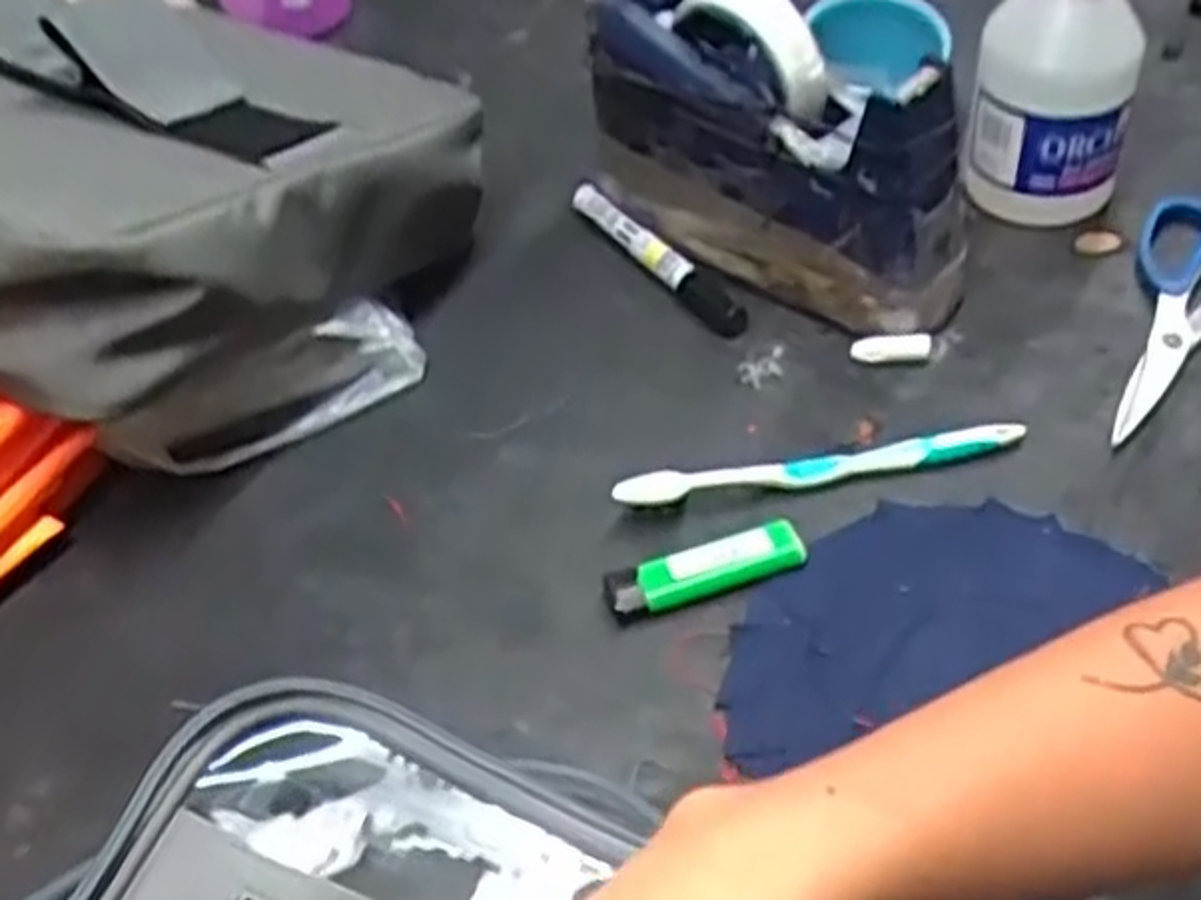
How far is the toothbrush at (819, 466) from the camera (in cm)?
55.1
